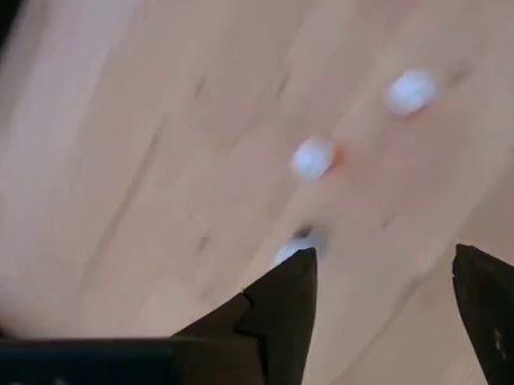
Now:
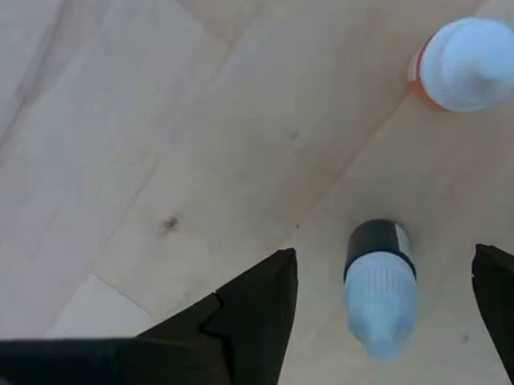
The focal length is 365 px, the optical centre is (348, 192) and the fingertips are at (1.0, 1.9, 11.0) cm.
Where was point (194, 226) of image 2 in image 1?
[217, 241]
